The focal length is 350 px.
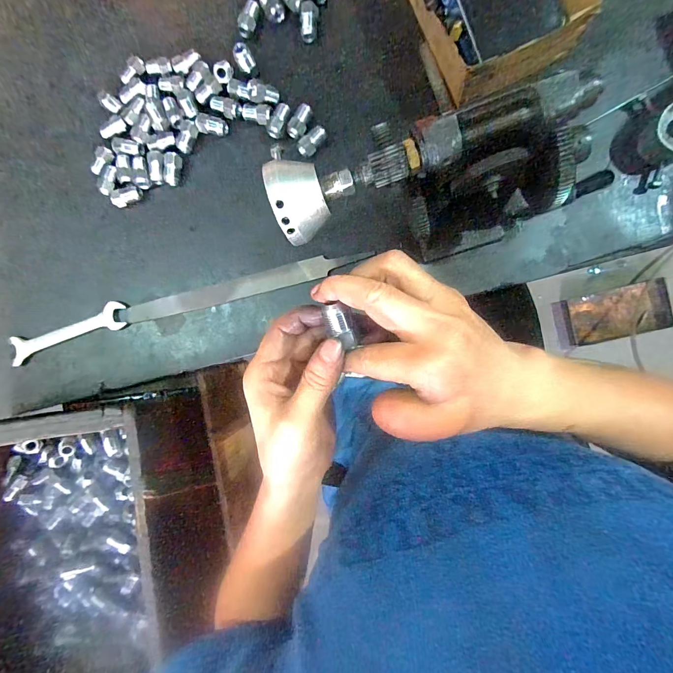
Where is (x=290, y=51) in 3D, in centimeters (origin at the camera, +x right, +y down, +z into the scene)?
(-5.1, -32.1, 39.5)

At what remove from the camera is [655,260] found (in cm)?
84.1

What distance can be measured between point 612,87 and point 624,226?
0.443 feet

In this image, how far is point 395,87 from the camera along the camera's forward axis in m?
0.381

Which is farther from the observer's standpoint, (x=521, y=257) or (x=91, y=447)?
(x=91, y=447)

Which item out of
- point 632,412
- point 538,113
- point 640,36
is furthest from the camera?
point 640,36

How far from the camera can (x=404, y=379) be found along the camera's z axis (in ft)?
0.603

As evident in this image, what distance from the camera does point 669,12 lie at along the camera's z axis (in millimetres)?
335

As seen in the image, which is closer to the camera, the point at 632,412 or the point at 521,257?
the point at 632,412

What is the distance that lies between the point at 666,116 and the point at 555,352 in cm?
70.2

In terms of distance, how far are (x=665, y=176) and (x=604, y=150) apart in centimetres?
5.9

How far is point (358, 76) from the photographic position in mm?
390

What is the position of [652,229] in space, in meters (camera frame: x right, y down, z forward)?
(0.311, -0.106, 0.345)

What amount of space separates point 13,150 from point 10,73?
0.331 ft

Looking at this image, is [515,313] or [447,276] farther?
[515,313]

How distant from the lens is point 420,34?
1.186 ft

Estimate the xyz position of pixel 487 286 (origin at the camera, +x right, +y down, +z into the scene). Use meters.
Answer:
(0.159, -0.053, 0.370)

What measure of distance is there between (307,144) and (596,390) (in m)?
0.345

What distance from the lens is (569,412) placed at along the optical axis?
217 millimetres

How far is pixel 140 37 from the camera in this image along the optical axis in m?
0.430

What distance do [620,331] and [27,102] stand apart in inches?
47.73

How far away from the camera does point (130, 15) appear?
430 mm

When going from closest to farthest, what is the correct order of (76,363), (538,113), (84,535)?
(538,113), (84,535), (76,363)
